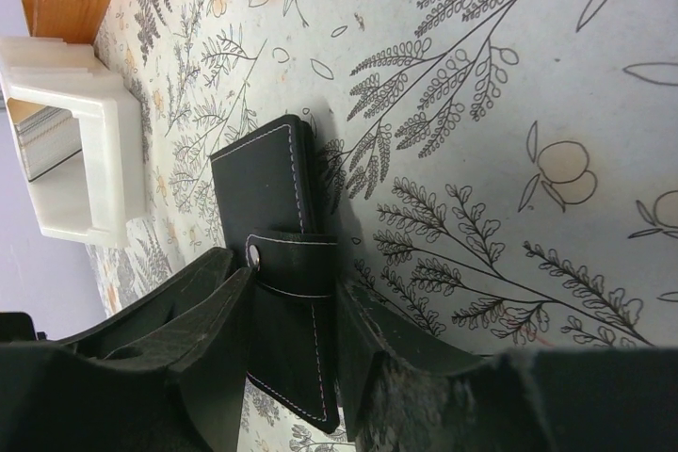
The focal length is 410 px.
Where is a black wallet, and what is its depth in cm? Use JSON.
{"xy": [263, 169], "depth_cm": 15.3}
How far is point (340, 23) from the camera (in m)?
0.124
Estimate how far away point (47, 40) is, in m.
0.342
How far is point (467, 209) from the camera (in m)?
0.102
